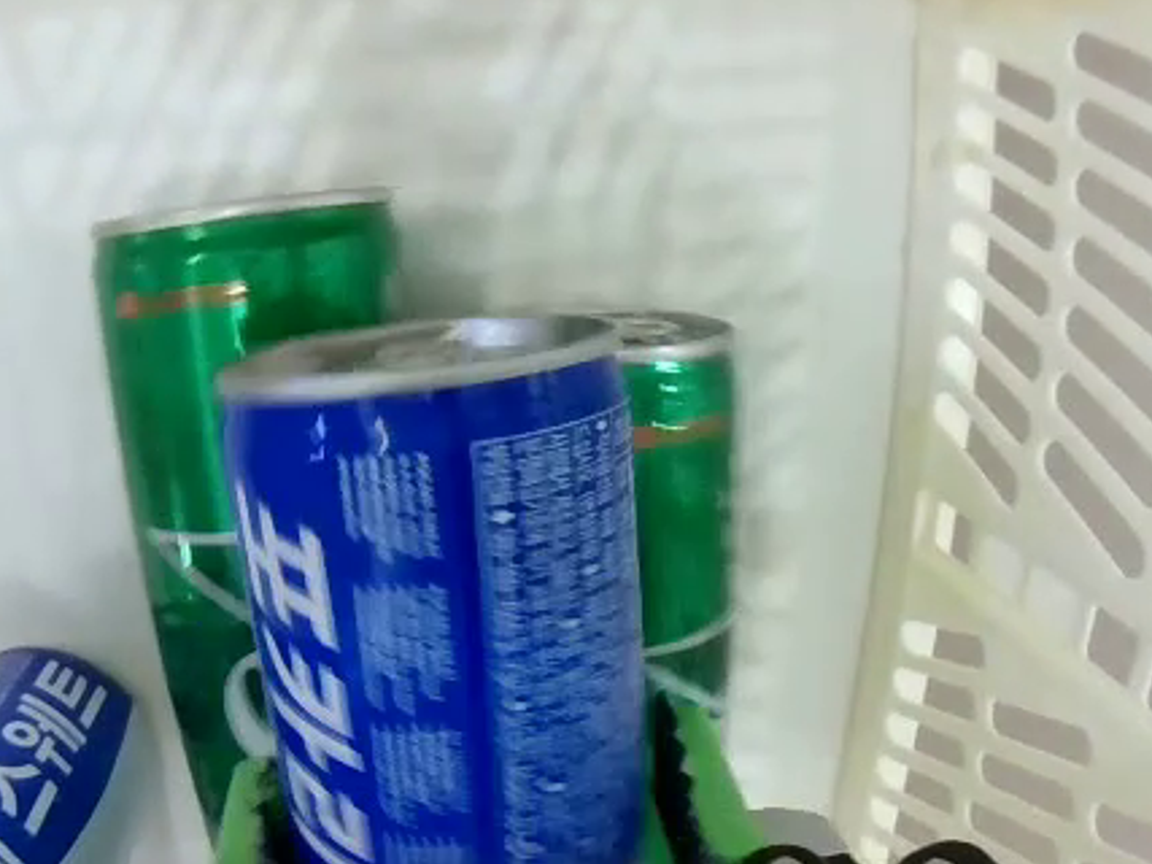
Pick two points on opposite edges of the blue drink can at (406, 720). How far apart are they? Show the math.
True size ≈ 4.6 cm
Opposite edges: (276, 742), (644, 681)
Apparent size = √((644 − 276)² + (742 − 681)²) = 373 px
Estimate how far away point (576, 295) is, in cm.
18.6
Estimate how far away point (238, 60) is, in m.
0.163
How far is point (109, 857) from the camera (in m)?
0.169
